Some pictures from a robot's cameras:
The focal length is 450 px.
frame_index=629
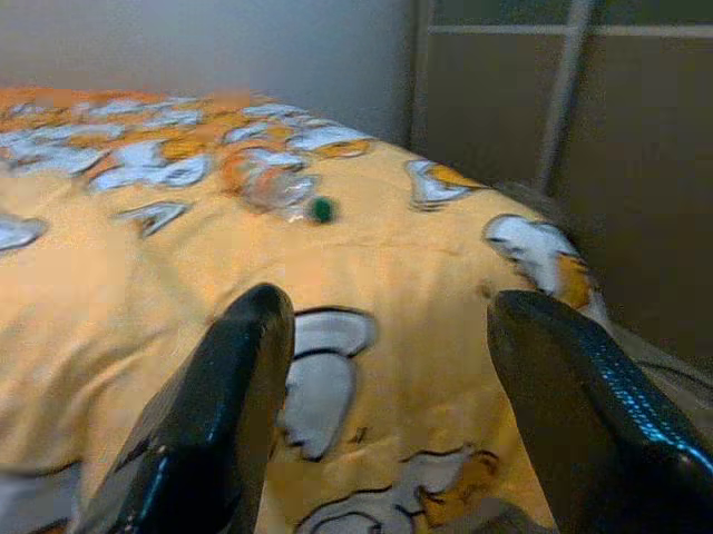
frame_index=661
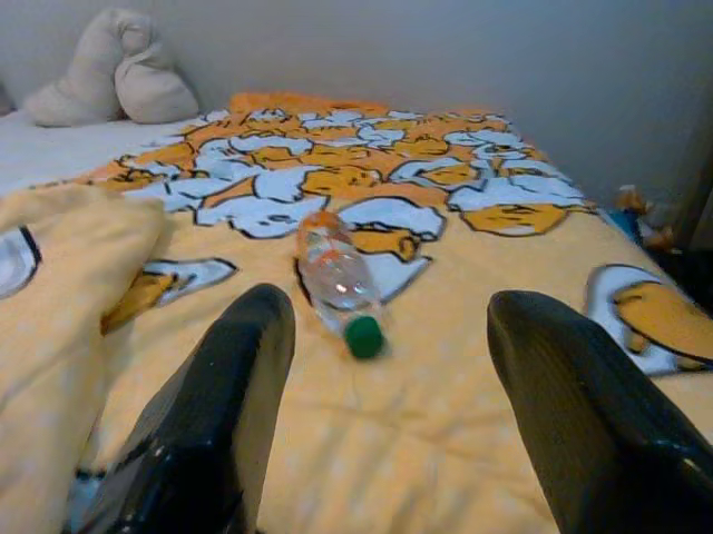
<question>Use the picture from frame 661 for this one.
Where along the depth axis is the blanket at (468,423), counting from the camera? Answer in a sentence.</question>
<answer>It's about 0.30 meters away.</answer>
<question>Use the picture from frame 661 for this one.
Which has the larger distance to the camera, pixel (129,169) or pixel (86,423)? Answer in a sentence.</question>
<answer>Pixel (129,169) is deeper.</answer>
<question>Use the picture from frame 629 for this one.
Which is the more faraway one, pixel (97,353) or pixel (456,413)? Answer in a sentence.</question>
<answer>Pixel (456,413) is more distant.</answer>
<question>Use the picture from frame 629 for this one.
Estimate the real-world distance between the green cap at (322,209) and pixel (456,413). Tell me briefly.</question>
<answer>Close to 0.29 meters.</answer>
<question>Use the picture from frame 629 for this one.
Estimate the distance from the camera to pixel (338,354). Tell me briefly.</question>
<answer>Maybe 0.44 meters.</answer>
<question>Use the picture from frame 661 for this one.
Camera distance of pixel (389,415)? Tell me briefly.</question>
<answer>Looks like 0.30 meters.</answer>
